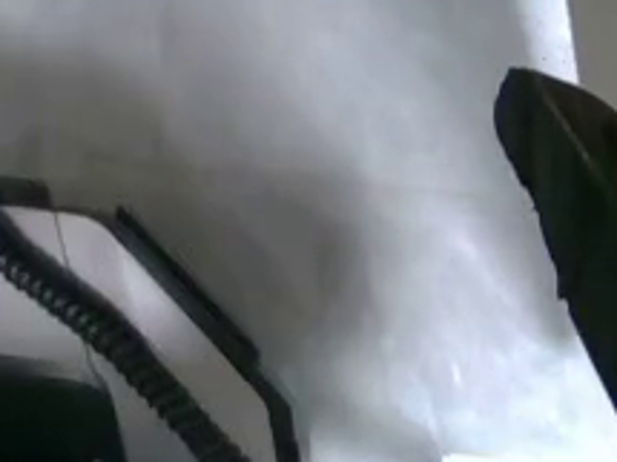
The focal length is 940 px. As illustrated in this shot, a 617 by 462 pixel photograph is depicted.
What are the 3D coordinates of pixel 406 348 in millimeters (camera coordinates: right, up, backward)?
(70, -89, -790)

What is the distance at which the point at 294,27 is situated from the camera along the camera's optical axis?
30.42 inches

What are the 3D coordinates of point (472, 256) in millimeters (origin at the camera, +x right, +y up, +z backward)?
(120, -17, -783)

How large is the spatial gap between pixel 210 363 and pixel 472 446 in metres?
0.32

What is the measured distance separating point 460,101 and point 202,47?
0.21 meters

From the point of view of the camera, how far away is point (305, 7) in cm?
77.1

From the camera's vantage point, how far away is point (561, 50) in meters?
0.77

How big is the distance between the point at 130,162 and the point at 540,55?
0.33 meters

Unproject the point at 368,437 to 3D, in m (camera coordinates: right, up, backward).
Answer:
(0.041, -0.160, -0.796)

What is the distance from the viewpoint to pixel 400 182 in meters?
0.78

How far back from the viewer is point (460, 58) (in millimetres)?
772

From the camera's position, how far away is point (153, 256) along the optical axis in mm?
554

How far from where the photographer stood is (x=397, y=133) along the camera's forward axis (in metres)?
0.78

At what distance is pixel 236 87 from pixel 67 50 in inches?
5.89

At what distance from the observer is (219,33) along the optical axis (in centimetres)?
77.4

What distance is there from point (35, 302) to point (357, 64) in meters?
0.36

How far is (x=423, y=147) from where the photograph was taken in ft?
2.55

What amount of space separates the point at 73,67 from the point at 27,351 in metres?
0.32
